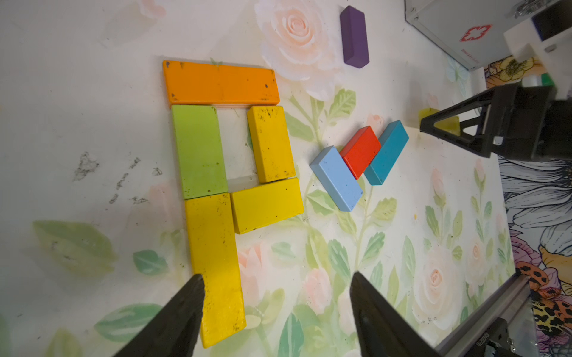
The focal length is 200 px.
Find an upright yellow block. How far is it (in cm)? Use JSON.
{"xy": [270, 143], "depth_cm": 16.6}
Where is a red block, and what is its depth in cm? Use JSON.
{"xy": [360, 151], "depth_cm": 22.0}
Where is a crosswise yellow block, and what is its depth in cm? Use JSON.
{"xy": [267, 205], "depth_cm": 15.9}
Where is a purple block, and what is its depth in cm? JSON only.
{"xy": [354, 37], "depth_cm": 23.5}
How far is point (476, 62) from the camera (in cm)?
41.5
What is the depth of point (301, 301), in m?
0.182
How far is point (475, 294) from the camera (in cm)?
34.9
